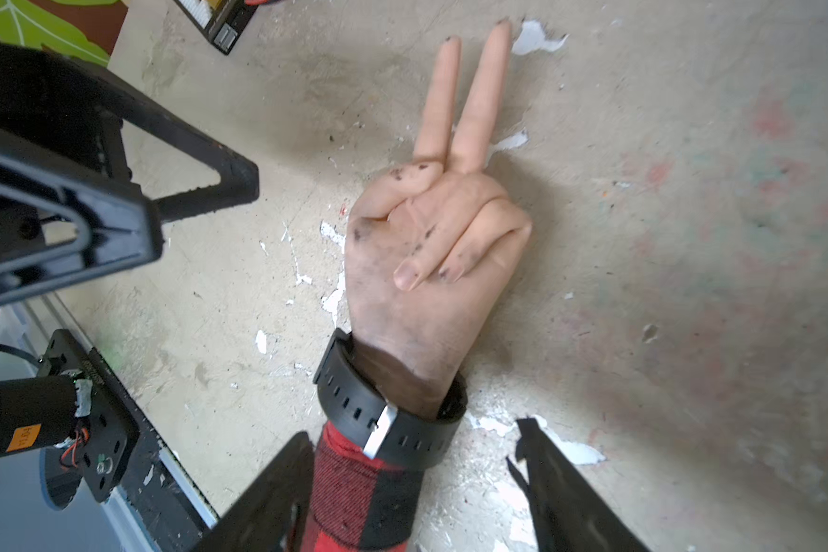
Looking at this photo, what's the depth of the black watch at (x=396, y=438)?

roughly 12.8 centimeters

Looking down the gripper's axis, how far ahead of the tips is the red-and-black plaid sleeve at (x=365, y=494)?

roughly 1.7 centimeters

Tell me if the red-and-black plaid sleeve at (x=365, y=494) is further right than the fingers. True or false?

false

